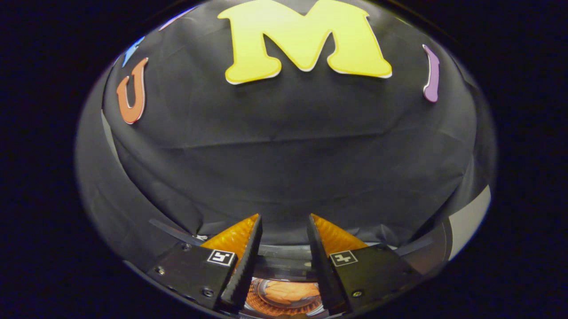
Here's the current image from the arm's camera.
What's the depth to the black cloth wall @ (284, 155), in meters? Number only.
0.390

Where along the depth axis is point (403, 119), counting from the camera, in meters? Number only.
0.298

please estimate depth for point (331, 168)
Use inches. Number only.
16.5

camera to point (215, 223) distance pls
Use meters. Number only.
0.784

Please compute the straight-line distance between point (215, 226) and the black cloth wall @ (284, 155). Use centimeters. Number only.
84.4

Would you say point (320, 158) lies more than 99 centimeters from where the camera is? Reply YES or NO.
NO

